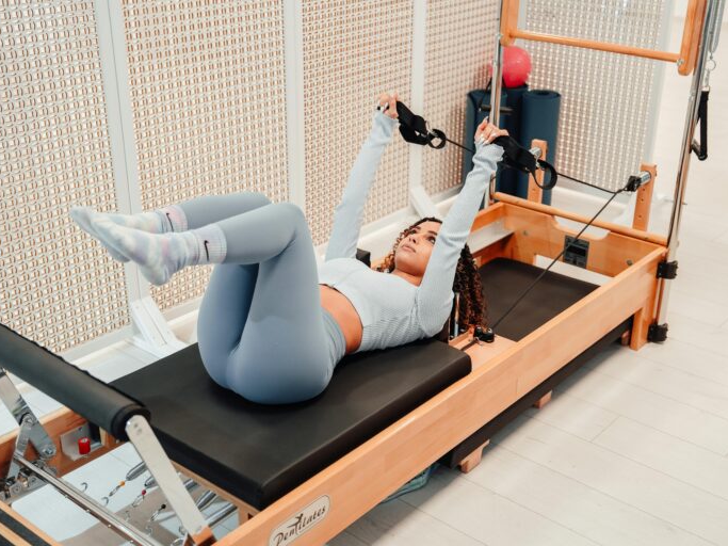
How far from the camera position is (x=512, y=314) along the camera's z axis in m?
3.24

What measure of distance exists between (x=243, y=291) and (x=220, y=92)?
1.38 m

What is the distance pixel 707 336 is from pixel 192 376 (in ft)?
6.90

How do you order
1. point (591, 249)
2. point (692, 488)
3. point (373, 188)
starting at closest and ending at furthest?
point (692, 488) → point (591, 249) → point (373, 188)

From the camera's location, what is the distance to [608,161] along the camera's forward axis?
15.6 ft

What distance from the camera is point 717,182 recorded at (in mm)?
5222

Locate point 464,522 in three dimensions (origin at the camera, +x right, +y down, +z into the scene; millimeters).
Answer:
(274, 680, 2509)

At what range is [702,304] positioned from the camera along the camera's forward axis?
3803 millimetres

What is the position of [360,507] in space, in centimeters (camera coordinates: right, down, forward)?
(-1, 57, 226)

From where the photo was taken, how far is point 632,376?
3.27 m

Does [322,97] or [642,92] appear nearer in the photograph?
[322,97]

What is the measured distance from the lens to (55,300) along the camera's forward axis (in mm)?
3142

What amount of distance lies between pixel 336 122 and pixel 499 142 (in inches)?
55.6

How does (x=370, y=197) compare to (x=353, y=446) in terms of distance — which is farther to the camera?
(x=370, y=197)

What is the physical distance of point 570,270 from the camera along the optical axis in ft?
13.5

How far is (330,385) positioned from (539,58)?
3030 millimetres

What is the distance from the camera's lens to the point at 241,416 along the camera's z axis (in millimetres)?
2256

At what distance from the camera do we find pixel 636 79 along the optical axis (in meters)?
4.55

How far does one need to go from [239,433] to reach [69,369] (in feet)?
1.69

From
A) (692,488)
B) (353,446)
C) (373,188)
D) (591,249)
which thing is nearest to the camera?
(353,446)

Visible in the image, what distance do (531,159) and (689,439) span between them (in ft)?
3.39

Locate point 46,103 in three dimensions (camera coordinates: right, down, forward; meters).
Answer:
(-0.99, -0.53, 2.90)

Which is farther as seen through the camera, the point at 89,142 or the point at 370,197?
the point at 370,197
